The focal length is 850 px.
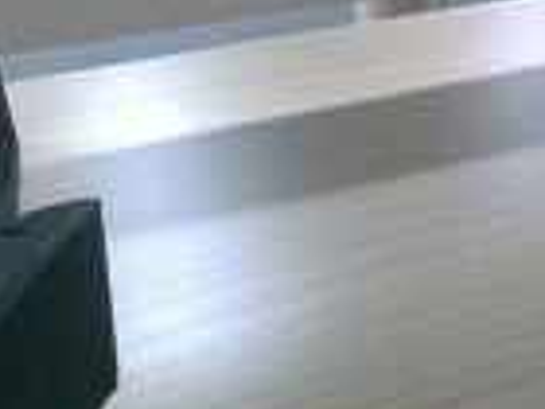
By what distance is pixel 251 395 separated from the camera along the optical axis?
0.644 ft

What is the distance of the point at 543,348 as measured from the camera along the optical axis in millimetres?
196

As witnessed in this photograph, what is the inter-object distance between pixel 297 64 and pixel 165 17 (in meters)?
1.105

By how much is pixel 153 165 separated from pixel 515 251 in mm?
142

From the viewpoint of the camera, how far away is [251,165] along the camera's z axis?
30.7cm

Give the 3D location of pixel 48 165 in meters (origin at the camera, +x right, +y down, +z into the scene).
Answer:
(-0.082, -0.015, 0.328)

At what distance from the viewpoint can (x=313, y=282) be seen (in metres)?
0.235

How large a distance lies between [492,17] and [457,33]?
0.106 feet

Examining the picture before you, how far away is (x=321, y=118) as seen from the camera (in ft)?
1.106

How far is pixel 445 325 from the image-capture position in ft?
0.687

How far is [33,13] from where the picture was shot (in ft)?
4.603

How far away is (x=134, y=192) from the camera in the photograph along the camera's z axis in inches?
11.80

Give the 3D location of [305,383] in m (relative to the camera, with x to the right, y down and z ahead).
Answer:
(0.008, 0.041, 0.197)

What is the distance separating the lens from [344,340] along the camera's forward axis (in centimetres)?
21.0

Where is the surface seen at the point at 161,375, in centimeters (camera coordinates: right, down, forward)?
(-2.6, 4.1, 20.8)

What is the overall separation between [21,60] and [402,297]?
1312mm

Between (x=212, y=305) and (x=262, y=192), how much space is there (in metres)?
0.065

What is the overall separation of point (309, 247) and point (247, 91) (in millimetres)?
142
